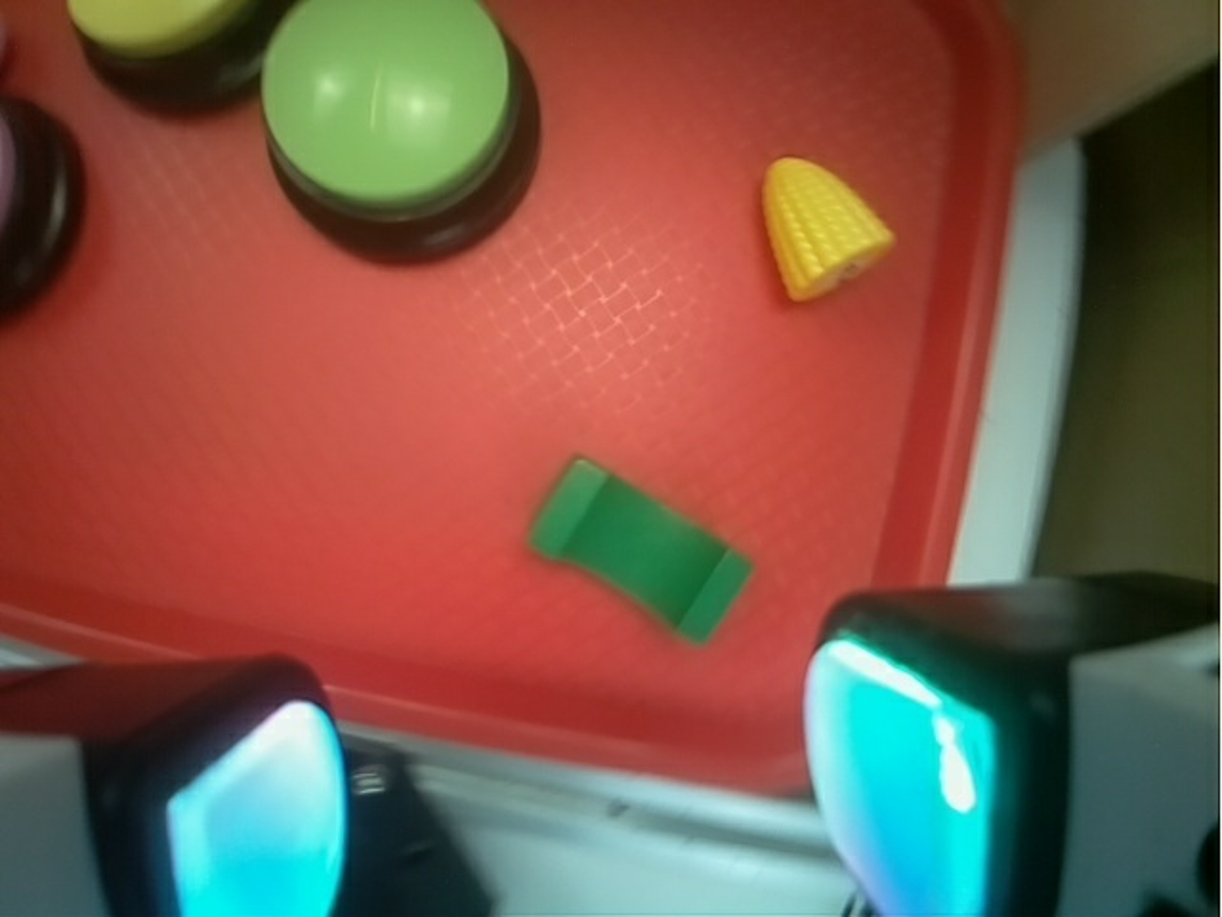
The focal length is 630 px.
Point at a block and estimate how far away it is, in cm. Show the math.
Pixel: (638, 547)
Edges: (549, 497), (732, 604)
Size in pixels = √((732 - 549)² + (604 - 497)²) = 212 px
Physical size ≈ 6.4 cm
Depth = focal length · physical size / size in pixels = 630 · 6.4 / 212 = 19.0 cm
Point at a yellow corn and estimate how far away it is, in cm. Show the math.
Pixel: (820, 226)
Edges: (770, 246), (856, 193)
Size in pixels = √((856 - 770)² + (246 - 193)²) = 101 px
Physical size ≈ 3.0 cm
Depth = focal length · physical size / size in pixels = 630 · 3.0 / 101 = 18.7 cm
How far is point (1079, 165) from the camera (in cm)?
21.0
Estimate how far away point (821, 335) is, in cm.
20.8
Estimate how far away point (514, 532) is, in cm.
20.7
